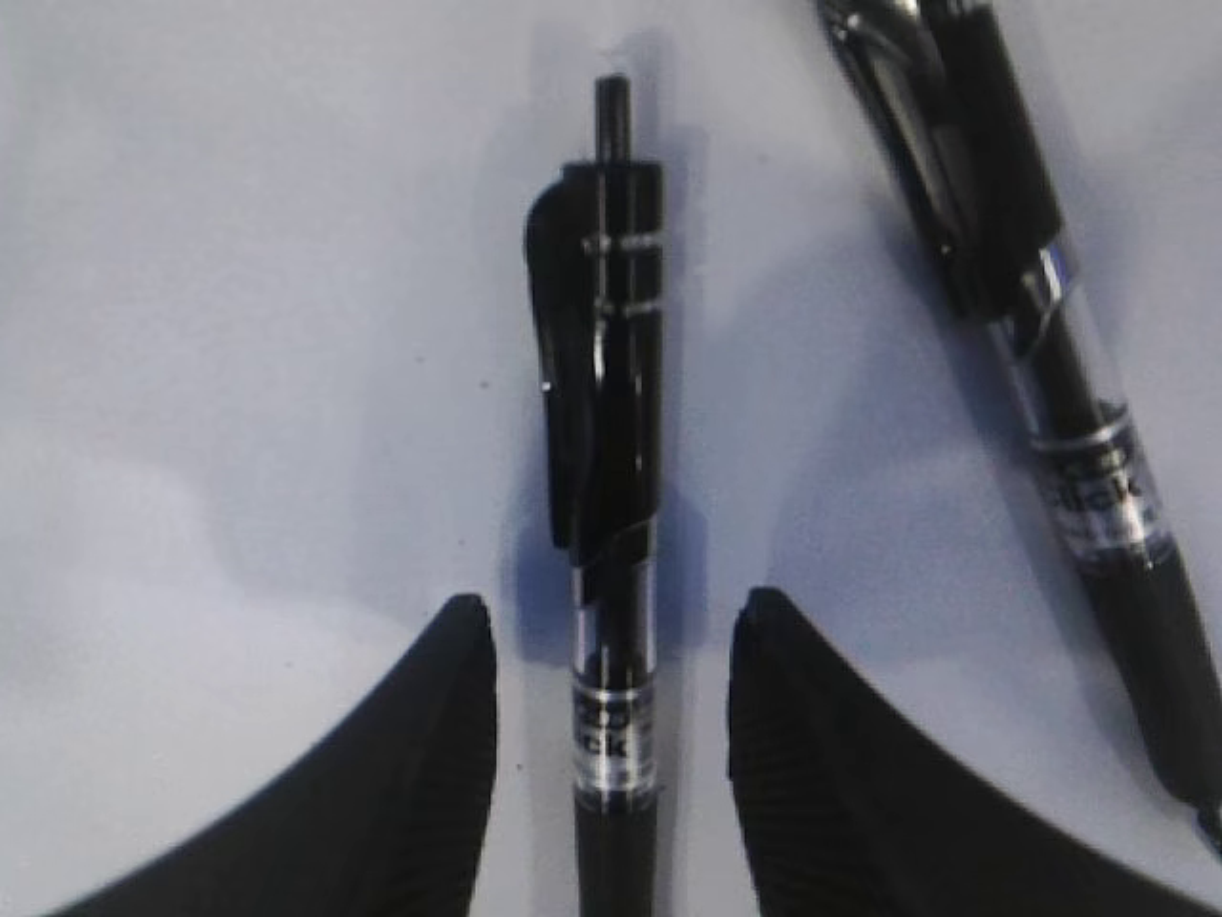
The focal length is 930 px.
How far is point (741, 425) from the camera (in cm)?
12.0
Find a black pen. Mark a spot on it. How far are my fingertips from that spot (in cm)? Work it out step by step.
Where the fingertips would meet: at (605, 619), depth ≈ 12.1 cm
Black pen: at (610, 459), depth ≈ 11.2 cm
Ahead = object depth - fingertip depth = 11.2 - 12.1 = -0.9 cm
Right of the fingertips ≈ 0.1 cm
Down from the fingertips ≈ -2.1 cm
Distance = √(ahead² + right² + down²) = √((-0.9)² + 0.1² + (-2.1)²) = 2.3 cm
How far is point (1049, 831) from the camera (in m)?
0.070
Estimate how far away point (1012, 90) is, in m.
0.100
